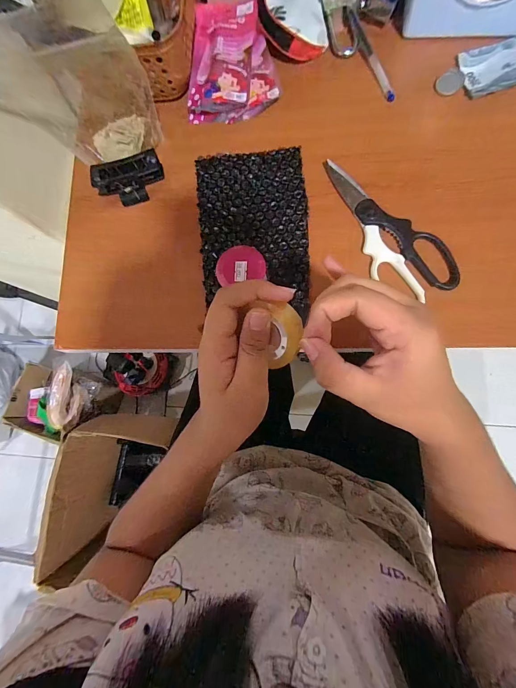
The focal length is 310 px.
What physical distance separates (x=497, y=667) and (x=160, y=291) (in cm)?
42.5

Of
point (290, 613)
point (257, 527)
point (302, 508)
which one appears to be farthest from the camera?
point (302, 508)

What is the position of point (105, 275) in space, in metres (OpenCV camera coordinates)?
(-0.185, -0.082, 0.376)

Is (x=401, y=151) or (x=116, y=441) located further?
(x=116, y=441)

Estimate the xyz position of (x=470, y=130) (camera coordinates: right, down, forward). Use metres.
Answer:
(0.245, -0.246, 0.359)

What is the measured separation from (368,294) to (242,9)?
430mm

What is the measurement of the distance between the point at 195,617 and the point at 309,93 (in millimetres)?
532

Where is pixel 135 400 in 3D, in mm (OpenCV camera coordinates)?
(-412, 191, 1046)

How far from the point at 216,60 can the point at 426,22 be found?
242 mm

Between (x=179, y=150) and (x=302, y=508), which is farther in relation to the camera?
(x=179, y=150)

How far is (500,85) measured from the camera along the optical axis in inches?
13.64

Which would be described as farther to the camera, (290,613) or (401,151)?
(401,151)

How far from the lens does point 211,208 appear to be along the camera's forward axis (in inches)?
14.65

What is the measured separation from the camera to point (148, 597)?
21.3 cm

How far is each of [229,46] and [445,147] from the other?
28.2cm

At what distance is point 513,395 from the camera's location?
96.2cm

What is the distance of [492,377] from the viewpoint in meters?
0.98

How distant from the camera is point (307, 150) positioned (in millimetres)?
373

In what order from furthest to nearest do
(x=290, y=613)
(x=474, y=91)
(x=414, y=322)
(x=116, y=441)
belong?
1. (x=116, y=441)
2. (x=474, y=91)
3. (x=290, y=613)
4. (x=414, y=322)

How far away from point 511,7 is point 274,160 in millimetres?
292

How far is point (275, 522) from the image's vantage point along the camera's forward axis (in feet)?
0.95

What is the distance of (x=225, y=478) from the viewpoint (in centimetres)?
41.1

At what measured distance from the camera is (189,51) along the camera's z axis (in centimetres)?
36.6
